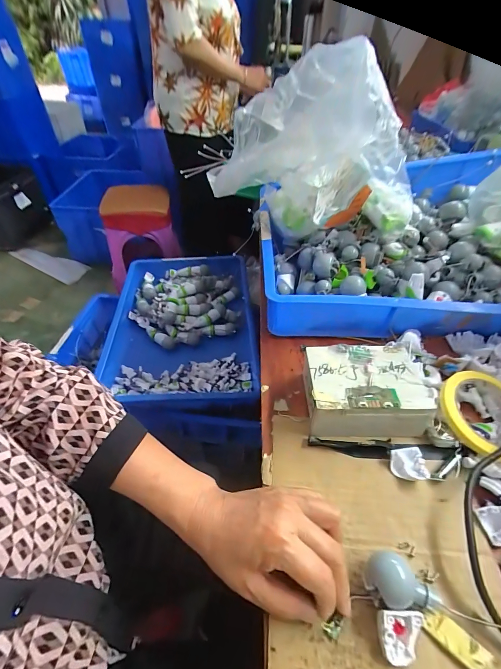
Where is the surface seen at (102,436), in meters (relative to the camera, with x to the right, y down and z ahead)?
(-0.133, 0.092, 0.284)

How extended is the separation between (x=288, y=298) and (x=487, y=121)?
1075 millimetres

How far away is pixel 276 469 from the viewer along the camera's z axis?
0.33 m

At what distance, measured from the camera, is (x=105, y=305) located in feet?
3.45

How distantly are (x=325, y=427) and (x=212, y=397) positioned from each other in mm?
375

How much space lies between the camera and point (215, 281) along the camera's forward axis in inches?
40.56

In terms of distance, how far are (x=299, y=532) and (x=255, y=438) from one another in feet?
1.58

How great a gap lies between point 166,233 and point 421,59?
1.62 m

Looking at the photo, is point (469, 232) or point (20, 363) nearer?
point (20, 363)

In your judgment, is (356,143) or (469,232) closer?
(356,143)

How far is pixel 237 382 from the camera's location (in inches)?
30.59

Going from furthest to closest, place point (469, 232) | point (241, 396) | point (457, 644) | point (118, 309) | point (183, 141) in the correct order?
point (183, 141)
point (118, 309)
point (241, 396)
point (469, 232)
point (457, 644)

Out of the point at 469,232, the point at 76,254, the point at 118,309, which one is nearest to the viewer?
the point at 469,232

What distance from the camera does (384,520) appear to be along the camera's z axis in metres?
0.29

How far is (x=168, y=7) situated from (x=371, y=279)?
1.08 metres

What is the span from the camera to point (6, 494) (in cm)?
19.3

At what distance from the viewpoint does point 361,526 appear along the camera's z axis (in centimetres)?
29.0

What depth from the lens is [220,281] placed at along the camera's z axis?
3.358 feet

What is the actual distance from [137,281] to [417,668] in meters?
1.03

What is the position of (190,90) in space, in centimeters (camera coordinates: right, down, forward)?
(-22.5, -92.0, 119.1)

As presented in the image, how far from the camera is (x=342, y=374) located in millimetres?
353

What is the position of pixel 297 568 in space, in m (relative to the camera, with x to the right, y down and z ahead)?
(0.033, 0.165, 0.222)

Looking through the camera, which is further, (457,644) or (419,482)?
(419,482)
